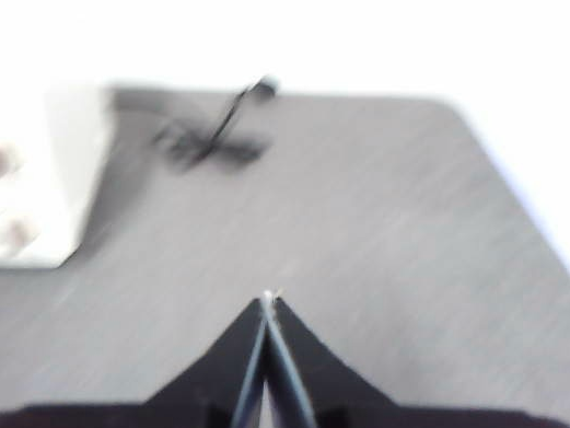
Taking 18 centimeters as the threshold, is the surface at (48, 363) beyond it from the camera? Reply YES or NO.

YES

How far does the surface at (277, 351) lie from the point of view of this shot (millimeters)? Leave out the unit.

102

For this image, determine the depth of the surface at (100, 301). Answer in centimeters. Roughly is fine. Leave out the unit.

46

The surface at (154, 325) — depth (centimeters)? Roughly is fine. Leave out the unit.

45

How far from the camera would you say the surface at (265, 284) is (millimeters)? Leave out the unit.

503

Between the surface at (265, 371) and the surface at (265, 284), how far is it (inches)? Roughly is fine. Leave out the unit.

15

